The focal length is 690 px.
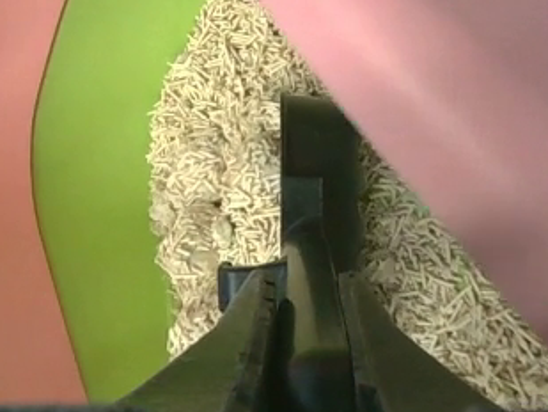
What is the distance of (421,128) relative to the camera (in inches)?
3.02

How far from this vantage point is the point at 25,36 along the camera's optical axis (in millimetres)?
280

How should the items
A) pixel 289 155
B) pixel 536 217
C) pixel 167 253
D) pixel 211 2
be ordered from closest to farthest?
pixel 536 217 → pixel 289 155 → pixel 211 2 → pixel 167 253

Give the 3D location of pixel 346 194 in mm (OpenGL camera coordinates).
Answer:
(21, 3, -200)

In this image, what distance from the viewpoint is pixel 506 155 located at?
0.073 meters

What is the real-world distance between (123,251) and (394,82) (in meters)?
0.275

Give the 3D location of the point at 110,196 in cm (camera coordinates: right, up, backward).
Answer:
(-7.8, 0.5, -33.9)

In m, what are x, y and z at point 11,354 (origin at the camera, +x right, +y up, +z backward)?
(-0.104, -0.059, -0.280)

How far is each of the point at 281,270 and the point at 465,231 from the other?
0.257 ft

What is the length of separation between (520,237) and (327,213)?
125mm

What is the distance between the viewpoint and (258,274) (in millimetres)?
149

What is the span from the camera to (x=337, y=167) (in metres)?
0.201

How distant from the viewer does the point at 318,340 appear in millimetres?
108

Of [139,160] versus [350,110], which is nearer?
[350,110]

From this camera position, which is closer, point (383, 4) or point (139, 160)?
point (383, 4)

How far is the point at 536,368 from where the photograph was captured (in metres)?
0.197

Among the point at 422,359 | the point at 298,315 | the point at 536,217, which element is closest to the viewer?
the point at 536,217

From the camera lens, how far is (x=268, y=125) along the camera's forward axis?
0.288 meters

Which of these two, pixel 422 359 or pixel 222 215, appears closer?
pixel 422 359

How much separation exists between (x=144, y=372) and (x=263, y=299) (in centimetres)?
20.3

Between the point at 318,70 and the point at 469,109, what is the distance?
0.063 feet

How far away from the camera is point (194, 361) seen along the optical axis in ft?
0.317

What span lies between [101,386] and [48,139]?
0.114 metres
